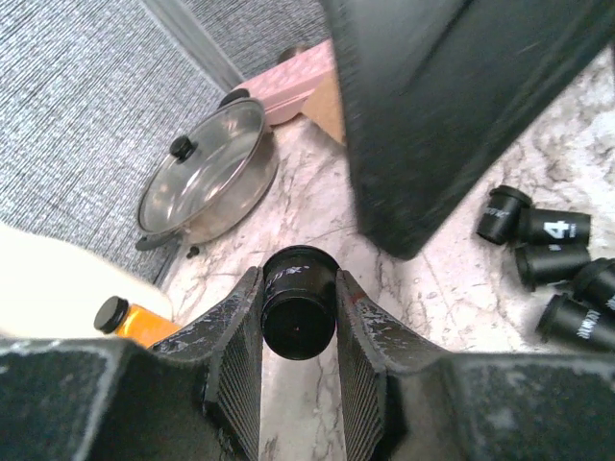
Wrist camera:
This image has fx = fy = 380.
Estimate depth: the spot at (77, 286). 43.3 cm
What's the distance to the spot at (321, 263) from the camera position? 14.0 cm
Could you estimate how much farther the spot at (614, 128) is from the camera than the spot at (344, 15)? 23.8 cm
Compare the depth of the spot at (16, 25) and the spot at (314, 382). Which is farther? the spot at (16, 25)
camera to the spot at (373, 73) distance pls 7.6 cm
